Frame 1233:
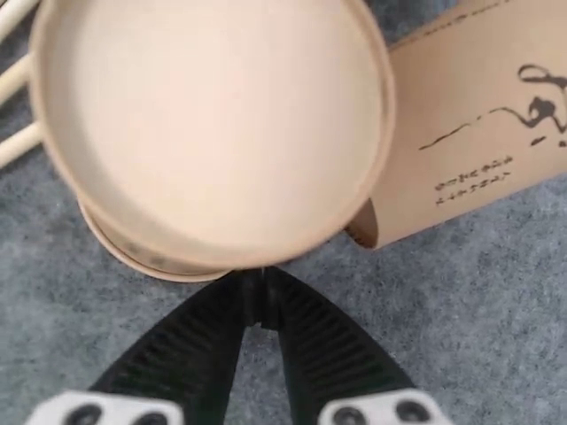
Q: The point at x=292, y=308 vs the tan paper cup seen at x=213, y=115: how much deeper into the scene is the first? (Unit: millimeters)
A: 43 millimeters
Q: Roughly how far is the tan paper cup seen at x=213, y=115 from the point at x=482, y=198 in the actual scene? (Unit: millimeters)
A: 87 millimeters
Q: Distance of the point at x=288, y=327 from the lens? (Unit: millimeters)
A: 104 millimeters
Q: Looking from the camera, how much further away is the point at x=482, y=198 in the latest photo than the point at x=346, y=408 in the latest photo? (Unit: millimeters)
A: 42 millimeters
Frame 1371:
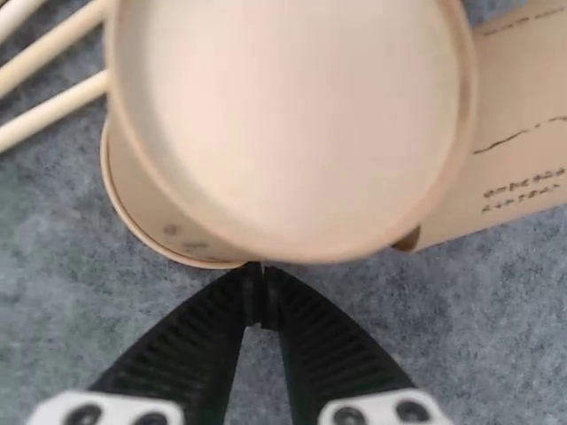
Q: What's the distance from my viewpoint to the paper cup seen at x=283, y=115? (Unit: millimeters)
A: 60 millimeters
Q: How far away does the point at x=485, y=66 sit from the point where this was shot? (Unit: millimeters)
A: 102 millimeters
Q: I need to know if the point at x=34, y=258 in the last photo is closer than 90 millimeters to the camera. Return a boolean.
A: false
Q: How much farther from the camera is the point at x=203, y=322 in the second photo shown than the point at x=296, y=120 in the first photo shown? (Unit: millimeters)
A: 29 millimeters
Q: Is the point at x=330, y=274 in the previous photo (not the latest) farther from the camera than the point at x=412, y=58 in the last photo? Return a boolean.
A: true
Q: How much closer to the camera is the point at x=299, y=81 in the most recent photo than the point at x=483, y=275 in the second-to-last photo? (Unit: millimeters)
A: 115 millimeters
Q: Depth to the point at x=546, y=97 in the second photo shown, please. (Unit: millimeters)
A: 100 millimeters
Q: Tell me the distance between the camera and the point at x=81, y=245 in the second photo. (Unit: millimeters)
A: 122 millimeters
